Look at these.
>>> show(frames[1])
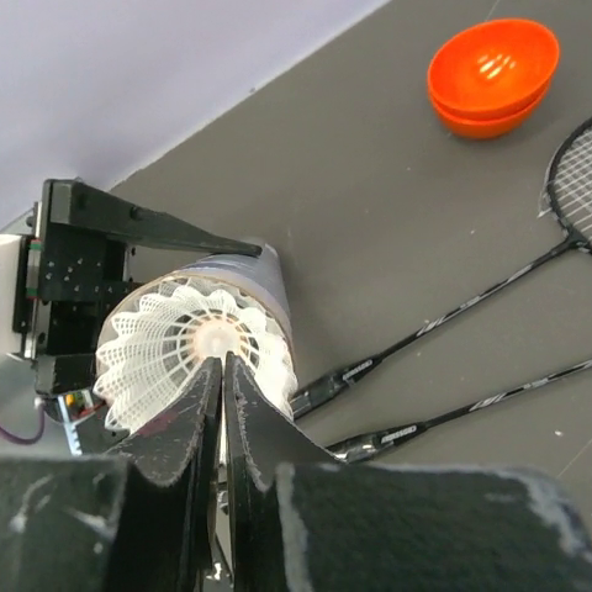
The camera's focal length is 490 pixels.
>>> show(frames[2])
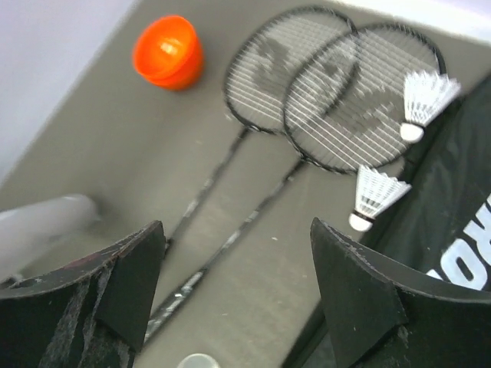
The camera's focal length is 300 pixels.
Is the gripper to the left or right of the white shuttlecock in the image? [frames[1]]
right

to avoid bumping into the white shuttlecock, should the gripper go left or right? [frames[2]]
left

